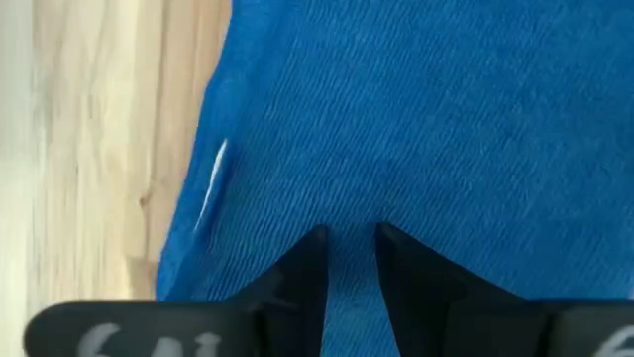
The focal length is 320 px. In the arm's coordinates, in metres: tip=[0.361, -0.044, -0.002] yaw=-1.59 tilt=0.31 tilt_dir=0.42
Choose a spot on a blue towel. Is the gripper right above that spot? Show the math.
Blue towel: at (428, 115)
Going straight down, the gripper lands at: (349, 236)
Offset right in the picture ≈ 0.025 m
Offset up in the picture ≈ 0.040 m
Picture right, in the arm's axes = (cos(yaw), sin(yaw)) = (cos(-1.59), sin(-1.59)) = (-0.019, -1.000)
Picture up, in the arm's axes = (-sin(yaw), cos(yaw)) = (1.000, -0.019)
Move = offset right * picture right + offset up * picture up = 0.025 * (-0.019, -1.000) + 0.040 * (1.000, -0.019) = (0.040, -0.026) m
New position = tip + move = (0.361, -0.044) + (0.040, -0.026) = (0.401, -0.070) m
Length of the move = sqrt(0.040^2 + (-0.026)^2) = 0.048 m
Lined up (within 0.02 m)? 0.048 >= 0.02, so no
